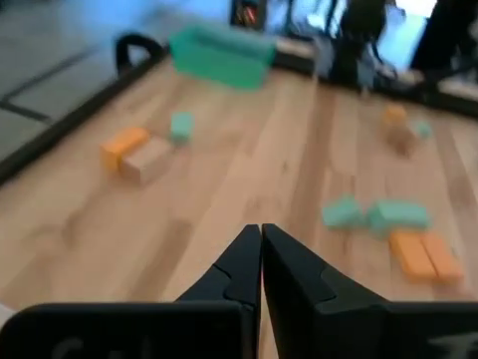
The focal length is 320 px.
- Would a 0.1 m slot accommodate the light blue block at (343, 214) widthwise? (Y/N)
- Y
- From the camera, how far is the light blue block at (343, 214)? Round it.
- 0.39 m
